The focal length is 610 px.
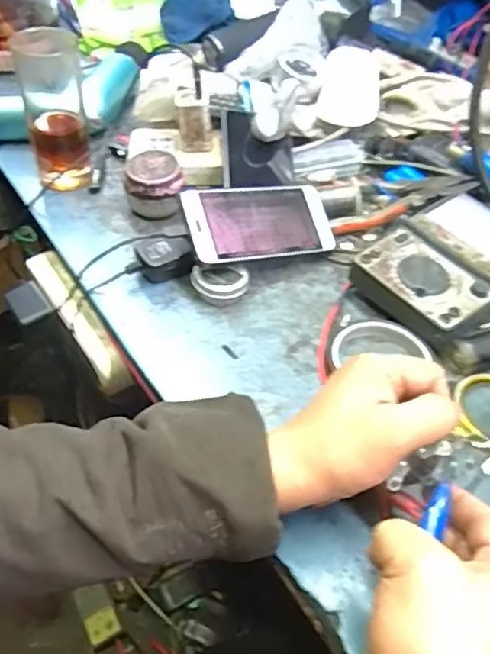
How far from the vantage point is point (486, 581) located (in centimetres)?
31.3

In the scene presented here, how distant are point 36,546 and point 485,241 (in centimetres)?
50.1

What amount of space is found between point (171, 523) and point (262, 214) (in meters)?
0.32

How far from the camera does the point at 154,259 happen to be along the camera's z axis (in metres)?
0.56

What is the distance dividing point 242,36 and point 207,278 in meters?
0.45

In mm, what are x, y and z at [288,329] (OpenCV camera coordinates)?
(39, 2, 549)

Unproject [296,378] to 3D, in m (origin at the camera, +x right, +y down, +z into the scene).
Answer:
(0.043, 0.043, 0.513)

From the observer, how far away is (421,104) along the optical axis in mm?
777

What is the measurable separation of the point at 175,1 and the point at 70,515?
750 mm

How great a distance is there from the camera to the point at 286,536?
0.42 metres

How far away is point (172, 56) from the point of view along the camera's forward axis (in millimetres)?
851

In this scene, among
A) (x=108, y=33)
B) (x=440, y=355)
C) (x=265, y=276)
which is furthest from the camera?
(x=108, y=33)

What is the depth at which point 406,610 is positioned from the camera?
29.6 cm

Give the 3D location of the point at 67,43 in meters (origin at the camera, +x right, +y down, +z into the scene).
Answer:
(-0.259, -0.415, 0.870)

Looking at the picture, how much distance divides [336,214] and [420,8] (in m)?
0.59

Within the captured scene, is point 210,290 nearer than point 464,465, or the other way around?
point 464,465

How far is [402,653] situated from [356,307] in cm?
33.3

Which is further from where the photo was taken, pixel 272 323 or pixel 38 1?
pixel 38 1

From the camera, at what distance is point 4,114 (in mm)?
708

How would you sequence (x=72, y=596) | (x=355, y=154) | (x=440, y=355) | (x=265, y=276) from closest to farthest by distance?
(x=440, y=355) < (x=265, y=276) < (x=355, y=154) < (x=72, y=596)

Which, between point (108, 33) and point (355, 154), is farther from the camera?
point (108, 33)

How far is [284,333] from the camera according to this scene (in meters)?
0.55

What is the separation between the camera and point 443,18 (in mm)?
889
